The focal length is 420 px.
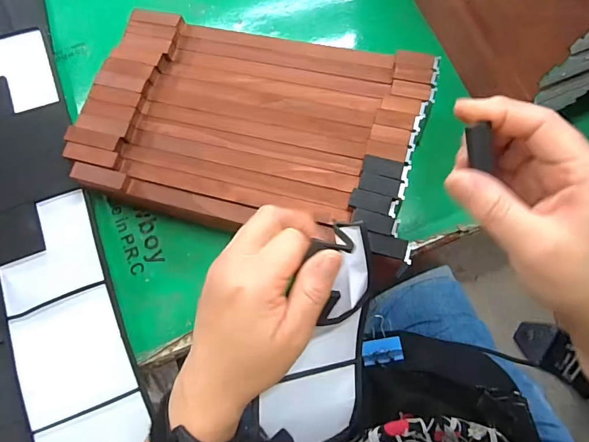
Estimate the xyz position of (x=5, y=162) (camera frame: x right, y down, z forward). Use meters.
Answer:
(-0.279, -0.056, 0.406)

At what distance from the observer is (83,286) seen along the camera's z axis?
0.380 m

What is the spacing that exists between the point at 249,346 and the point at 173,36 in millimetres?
311

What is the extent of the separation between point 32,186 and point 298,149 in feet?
0.843

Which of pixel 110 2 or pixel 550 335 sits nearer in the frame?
pixel 550 335

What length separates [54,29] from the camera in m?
0.465

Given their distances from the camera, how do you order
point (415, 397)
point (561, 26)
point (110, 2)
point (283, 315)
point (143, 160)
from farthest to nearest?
point (110, 2)
point (415, 397)
point (143, 160)
point (561, 26)
point (283, 315)

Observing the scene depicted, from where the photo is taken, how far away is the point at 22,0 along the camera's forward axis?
47.1cm

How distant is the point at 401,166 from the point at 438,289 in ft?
0.813

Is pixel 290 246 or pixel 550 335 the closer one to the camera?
pixel 290 246

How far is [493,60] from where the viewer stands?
38.5cm

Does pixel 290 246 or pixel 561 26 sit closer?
pixel 290 246

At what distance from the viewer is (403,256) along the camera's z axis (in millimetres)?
314

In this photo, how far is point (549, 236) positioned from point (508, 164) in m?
0.066

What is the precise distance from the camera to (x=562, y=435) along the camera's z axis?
44.0cm

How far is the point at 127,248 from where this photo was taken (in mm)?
398

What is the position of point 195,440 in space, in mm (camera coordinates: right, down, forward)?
(-60, 134, 254)

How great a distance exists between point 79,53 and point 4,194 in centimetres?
17.1

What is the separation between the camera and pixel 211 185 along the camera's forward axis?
1.183 ft

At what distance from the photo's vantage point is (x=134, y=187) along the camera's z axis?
1.200ft

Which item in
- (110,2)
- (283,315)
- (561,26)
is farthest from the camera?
(110,2)

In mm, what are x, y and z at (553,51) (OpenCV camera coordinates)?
(197, -129, 312)

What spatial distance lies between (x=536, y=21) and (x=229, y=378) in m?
0.344
